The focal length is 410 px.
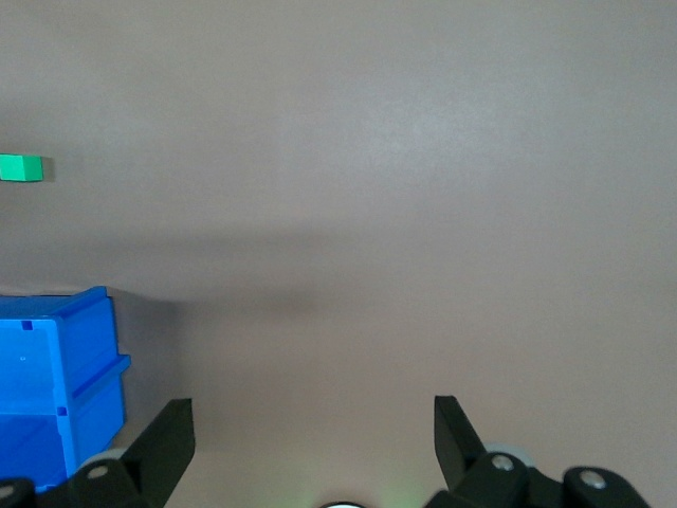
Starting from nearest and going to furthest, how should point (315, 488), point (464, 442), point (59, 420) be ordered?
point (464, 442), point (59, 420), point (315, 488)

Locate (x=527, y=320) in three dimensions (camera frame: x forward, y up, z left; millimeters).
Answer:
(623, -98, -284)

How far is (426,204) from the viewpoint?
1.950ft

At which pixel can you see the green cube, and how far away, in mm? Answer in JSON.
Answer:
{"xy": [21, 167], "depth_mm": 567}

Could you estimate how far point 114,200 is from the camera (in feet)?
2.02

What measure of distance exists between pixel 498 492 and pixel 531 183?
0.56 meters

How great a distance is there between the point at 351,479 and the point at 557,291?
0.46m

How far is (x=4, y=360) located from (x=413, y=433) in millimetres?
666

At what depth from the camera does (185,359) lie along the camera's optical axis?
2.166ft

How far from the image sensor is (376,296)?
2.054 feet

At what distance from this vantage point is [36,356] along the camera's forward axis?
0.64 m

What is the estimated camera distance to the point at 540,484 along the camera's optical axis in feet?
0.34

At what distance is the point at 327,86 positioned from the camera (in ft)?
1.87

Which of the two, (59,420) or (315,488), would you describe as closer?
(59,420)

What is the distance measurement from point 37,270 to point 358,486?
63.3cm

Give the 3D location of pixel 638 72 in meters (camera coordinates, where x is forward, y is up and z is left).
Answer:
(0.545, 0.246, -0.399)

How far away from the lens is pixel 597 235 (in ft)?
1.94

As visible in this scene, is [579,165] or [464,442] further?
[579,165]
